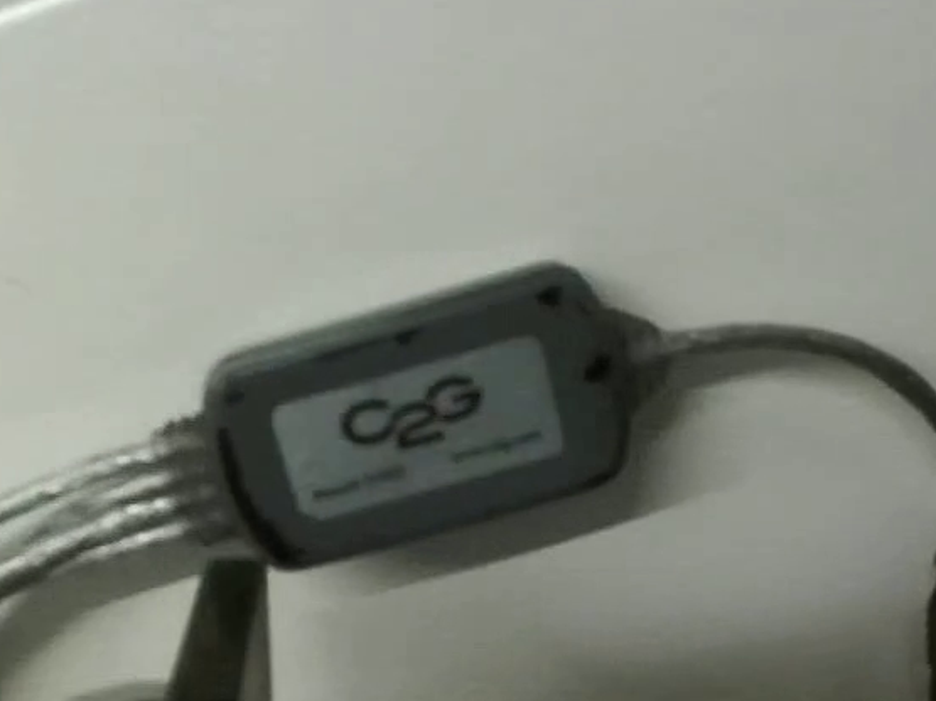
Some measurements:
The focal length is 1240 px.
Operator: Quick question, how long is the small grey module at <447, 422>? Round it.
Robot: Approx. 4 cm
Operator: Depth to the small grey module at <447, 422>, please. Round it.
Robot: Approx. 17 cm
